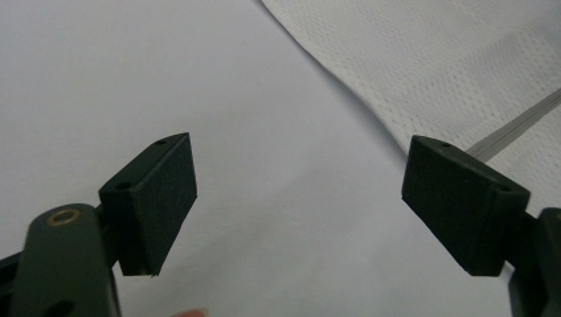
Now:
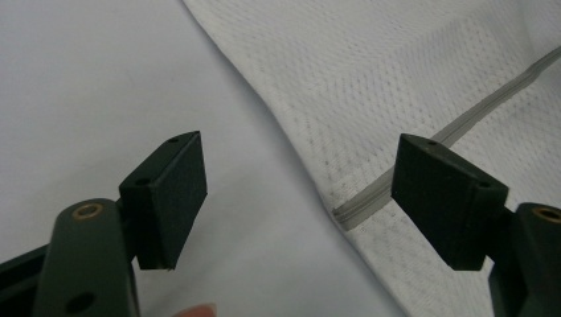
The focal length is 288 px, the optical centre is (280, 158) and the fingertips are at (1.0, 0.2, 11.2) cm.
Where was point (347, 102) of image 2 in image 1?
[425, 100]
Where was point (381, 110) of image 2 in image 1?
[454, 106]
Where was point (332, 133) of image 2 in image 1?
[420, 120]
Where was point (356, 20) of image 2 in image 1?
[422, 39]
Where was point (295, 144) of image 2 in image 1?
[392, 129]
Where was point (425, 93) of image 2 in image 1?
[491, 92]
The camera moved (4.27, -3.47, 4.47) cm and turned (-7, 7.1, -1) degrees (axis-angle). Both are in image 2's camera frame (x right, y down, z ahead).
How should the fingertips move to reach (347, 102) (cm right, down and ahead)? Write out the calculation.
Match in image 1: (425, 100)
Lens distortion: small
Corrected for the turn = (425, 100) rotated by (7, -7.1, 1) degrees = (388, 69)
Disparity in x = 388 − 347 = 41 px
Pixels from centre = 388 − 280 = 108 px
Depth = (focal length × move right − pixels from centre × move ahead) / disparity = (288 × 4.27 − 108 × 4.47) / 41 = (1229.76 − 482.76) / 41 = 747 / 41 = 18.2 cm
Right of the camera = (x − centre x) × depth / focal length = (347 − 280) × 18.2 / 288 = 4.2 cm
Down from the camera = (y − centre y) × depth / focal length = (102 − 158) × 18.2 / 288 = -3.5 cm
From the fingertips = (right, down, depth) − fingertips = (4.2, -3.5, 18.2) − (1.0, 0.2, 11.2) = (3.2, -3.7, 7.0) cm
Between the fingers? no
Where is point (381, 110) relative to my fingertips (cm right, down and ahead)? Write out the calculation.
Match in image 1: (454, 106)
Lens distortion: small
Corrected for the turn = (454, 106) rotated by (7, -7.1, 1) degrees = (414, 76)
Disparity in y = 76 − 110 = -34 px
Pixels from centre = 76 − 158 = -82 px
Depth = (focal length × move down − pixels from centre × move ahead) / disparity = (288 × (-3.47) − (-82) × 4.47) / (-34) = (-999.36 − (-366.54)) / (-34) = -632.82 / (-34) = 18.6 cm
Right of the camera = (x − centre x) × depth / focal length = (381 − 280) × 18.6 / 288 = 6.5 cm
Down from the camera = (y − centre y) × depth / focal length = (110 − 158) × 18.6 / 288 = -3.1 cm
From the fingertips = (right, down, depth) − fingertips = (6.5, -3.1, 18.6) − (1.0, 0.2, 11.2) = (5.5, -3.3, 7.4) cm
Between the fingers? no
